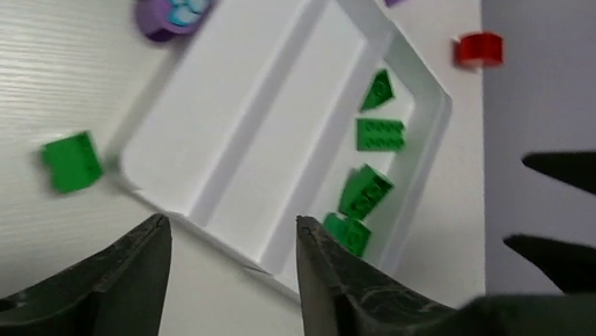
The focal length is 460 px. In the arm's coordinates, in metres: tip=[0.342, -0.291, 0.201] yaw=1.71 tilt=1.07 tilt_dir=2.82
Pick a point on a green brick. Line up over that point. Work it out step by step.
Green brick: at (74, 162)
Where the gripper would land: (62, 204)
Gap right in the image: about -0.003 m
Gap up in the image: about 0.027 m
Image right, in the arm's axes = (cos(yaw), sin(yaw)) = (cos(1.71), sin(1.71)) = (-0.139, 0.990)
Image up, in the arm's axes = (-sin(yaw), cos(yaw)) = (-0.990, -0.139)
Move = gap right * image right + gap up * image up = -0.003 * (-0.139, 0.990) + 0.027 * (-0.990, -0.139) = (-0.026, -0.007) m
Goal = tip + move = (0.342, -0.291) + (-0.026, -0.007) = (0.316, -0.298) m
Length of the move = sqrt((-0.026)^2 + (-0.007)^2) = 0.027 m
Lined up before moving (within 0.02 m)? 0.027 >= 0.02, so no
